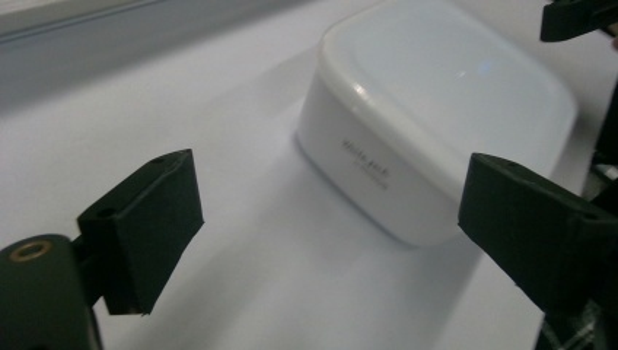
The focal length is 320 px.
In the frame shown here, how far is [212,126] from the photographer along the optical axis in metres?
0.172

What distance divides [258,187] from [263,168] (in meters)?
0.012

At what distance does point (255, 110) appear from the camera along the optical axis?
7.32 inches

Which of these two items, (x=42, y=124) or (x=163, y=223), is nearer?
(x=163, y=223)

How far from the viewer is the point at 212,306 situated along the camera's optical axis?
0.126m

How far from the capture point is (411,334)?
14.4 centimetres

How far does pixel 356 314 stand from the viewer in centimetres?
14.1

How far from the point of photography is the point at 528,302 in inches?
6.76

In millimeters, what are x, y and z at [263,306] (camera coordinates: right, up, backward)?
(-19, -56, -132)

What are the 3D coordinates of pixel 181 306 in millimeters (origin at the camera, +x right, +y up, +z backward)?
(-50, -52, -124)

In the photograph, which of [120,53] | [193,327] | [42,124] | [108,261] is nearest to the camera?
[108,261]

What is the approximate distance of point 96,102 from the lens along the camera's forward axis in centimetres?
15.9

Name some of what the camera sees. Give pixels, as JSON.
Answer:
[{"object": "container", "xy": [437, 110]}]

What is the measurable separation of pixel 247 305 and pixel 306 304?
1.02 inches

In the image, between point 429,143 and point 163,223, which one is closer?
point 163,223

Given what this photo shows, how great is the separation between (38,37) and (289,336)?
20.0 centimetres

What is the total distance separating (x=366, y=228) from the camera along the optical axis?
16.6 cm

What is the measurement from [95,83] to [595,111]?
416mm
